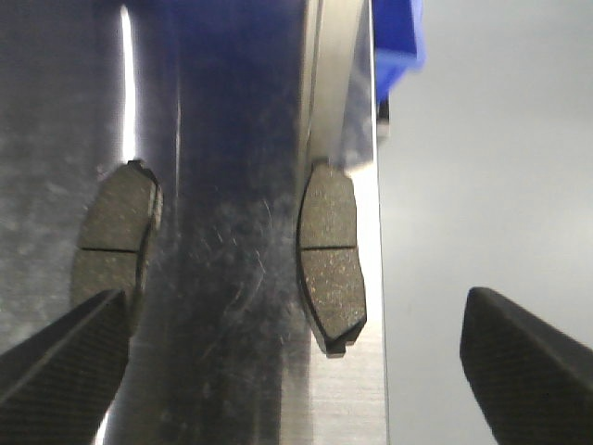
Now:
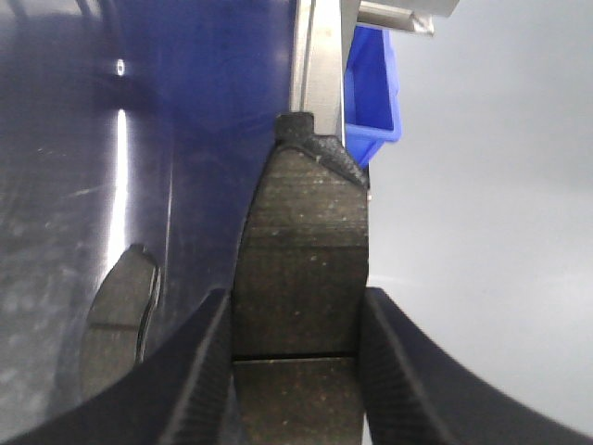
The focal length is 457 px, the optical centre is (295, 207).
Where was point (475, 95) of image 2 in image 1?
[505, 23]
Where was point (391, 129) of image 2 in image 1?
[414, 52]
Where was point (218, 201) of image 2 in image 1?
[226, 111]
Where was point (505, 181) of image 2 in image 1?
[534, 117]
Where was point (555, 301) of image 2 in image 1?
[580, 243]
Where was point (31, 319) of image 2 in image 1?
[15, 242]
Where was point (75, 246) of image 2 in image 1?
[63, 160]
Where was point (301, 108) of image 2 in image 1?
[323, 3]
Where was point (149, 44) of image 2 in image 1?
out of view
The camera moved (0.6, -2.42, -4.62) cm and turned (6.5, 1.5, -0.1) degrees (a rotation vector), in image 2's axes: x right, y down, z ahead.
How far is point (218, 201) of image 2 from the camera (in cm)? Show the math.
Match in image 1: (226, 111)
Lens distortion: small
With the camera's turn undone = (226, 111) rotated by (-6.5, -1.5, 0.1) degrees = (215, 164)
Disparity in y = 164 - 201 = -37 px
Pixels from centre = 164 - 207 = -43 px
Depth = (focal length × move down - pixels from centre × move ahead) / disparity = (457 × (-2.42) - (-43) × (-4.62)) / (-37) = (-1105.94 - 198.66) / (-37) = -1304.6 / (-37) = 35.3 cm
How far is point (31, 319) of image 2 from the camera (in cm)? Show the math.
Match in image 1: (15, 242)
Lens distortion: small
With the camera's turn undone = (15, 242) rotated by (-6.5, -1.5, 0.1) degrees = (-6, 295)
Disparity in x = -6 - 31 = -37 px
Pixels from centre = -6 - 295 = -301 px
Depth = (focal length × move right - pixels from centre × move ahead) / disparity = (457 × 0.6 - (-301) × (-4.62)) / (-37) = (274.2 - 1390.62) / (-37) = -1116.42 / (-37) = 30.2 cm
